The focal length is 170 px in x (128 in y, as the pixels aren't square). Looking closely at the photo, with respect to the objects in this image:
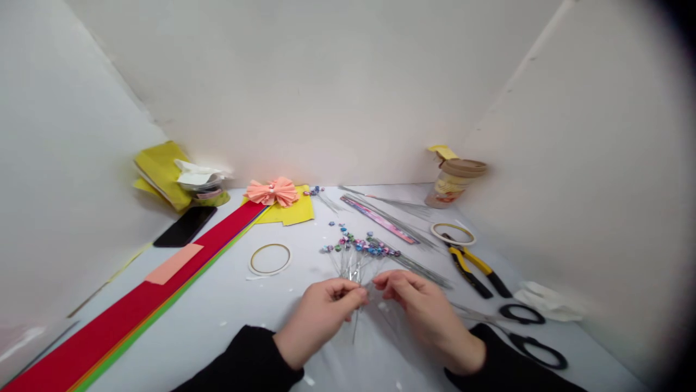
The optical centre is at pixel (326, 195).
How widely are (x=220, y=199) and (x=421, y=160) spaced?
69.0cm

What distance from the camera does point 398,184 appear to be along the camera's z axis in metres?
0.624

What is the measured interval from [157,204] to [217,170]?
0.193 meters

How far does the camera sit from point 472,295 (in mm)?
294

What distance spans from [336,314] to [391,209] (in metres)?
0.367

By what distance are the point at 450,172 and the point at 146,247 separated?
74.7 cm

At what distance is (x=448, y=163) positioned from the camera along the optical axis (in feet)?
1.365

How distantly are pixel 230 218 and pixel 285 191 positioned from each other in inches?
6.62

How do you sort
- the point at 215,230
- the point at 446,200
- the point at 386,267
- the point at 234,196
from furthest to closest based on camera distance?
the point at 234,196 → the point at 446,200 → the point at 215,230 → the point at 386,267

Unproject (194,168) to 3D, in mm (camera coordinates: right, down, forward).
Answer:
(-393, -109, 510)

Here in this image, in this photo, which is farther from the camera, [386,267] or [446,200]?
[446,200]

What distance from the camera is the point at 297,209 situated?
0.494m

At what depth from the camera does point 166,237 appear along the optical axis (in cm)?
41.1

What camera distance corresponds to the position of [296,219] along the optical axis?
0.459 metres

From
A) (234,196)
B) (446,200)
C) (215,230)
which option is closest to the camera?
(215,230)

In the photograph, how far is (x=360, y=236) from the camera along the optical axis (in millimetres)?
404

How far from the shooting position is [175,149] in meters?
0.453

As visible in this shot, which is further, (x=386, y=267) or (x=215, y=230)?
(x=215, y=230)

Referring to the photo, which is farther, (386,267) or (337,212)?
(337,212)

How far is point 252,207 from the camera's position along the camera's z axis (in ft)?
1.582

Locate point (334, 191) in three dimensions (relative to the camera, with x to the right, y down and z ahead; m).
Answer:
(0.031, -0.023, 0.581)

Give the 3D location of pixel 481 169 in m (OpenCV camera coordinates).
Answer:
(0.350, -0.080, 0.385)

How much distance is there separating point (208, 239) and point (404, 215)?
49.6cm
